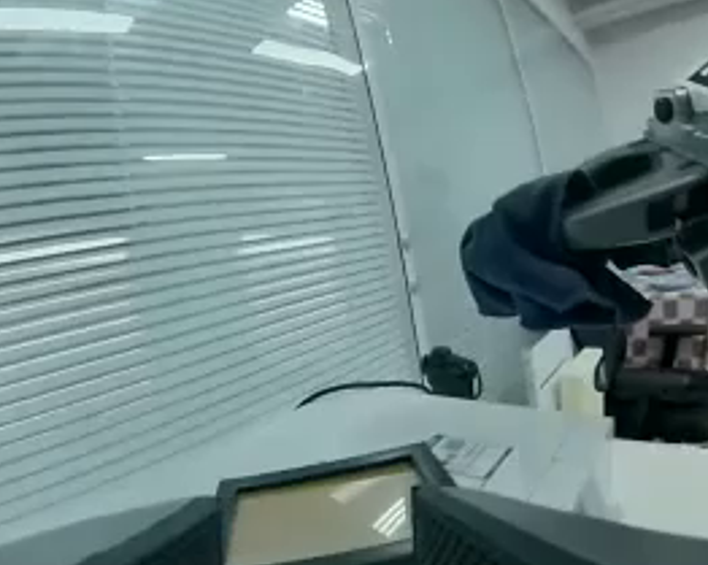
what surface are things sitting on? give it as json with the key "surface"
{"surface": "white table"}
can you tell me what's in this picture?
a gripper holds a dark-framed rectangular object over a white table, while another robot arm at the right has a dark blue cloth, with glass panels and blinds behind.
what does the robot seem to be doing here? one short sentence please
it looks like it's getting ready to wipe a framed object with a cloth.
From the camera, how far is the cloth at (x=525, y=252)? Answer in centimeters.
It's 24.9 cm away.
